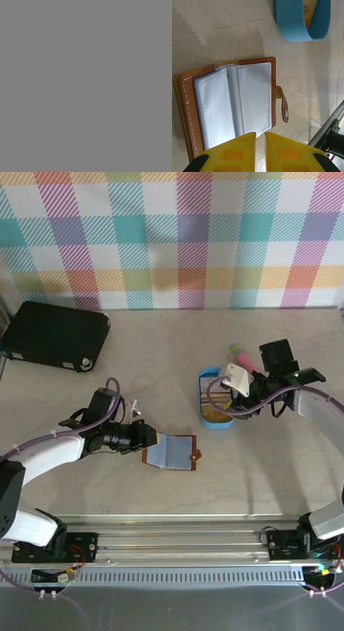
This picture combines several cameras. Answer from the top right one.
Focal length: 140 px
end effector tip to the holder at (236, 104) distance (m) ... 0.06
